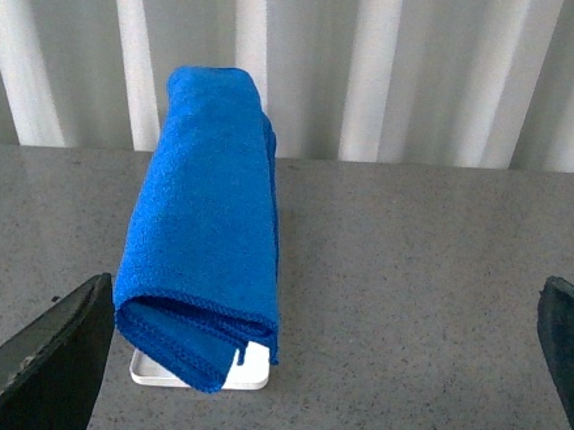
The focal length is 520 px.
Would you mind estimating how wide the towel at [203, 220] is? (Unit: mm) The towel at [203, 220]: about 99 mm.
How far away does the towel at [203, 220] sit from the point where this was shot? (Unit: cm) The depth is 32.4 cm.
